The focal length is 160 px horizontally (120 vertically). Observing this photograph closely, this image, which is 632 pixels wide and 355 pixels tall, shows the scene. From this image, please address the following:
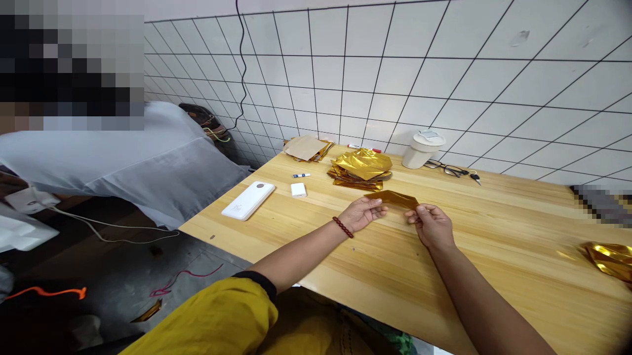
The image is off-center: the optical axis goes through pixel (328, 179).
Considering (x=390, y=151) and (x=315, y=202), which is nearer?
(x=315, y=202)

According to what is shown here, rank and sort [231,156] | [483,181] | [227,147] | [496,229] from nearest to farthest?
[496,229], [483,181], [227,147], [231,156]

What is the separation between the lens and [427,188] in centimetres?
48.9

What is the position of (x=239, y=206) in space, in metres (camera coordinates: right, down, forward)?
(-0.233, 0.094, 0.406)

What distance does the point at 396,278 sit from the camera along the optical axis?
0.310m

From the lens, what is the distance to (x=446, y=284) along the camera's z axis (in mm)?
291

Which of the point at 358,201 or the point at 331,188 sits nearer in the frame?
the point at 358,201

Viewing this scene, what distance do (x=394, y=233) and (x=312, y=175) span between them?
0.326 meters

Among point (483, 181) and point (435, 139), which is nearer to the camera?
point (435, 139)

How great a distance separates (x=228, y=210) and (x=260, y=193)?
0.302 feet

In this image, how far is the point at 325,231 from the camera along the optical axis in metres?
0.347

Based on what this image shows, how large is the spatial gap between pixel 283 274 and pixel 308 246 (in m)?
0.068

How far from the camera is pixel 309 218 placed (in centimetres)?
41.0

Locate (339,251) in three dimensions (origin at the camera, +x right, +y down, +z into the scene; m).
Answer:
(0.023, 0.216, 0.349)

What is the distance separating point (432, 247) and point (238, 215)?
0.453 m

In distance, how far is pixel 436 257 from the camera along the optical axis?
318mm

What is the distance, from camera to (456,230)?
389 mm

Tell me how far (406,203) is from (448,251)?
0.135 m

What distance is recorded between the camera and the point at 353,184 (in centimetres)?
50.2

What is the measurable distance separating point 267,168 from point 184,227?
0.306 meters

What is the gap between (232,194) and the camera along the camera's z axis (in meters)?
0.482

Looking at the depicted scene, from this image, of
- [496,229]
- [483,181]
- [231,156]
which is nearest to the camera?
[496,229]

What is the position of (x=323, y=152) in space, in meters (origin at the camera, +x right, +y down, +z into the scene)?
(-0.022, -0.141, 0.620)
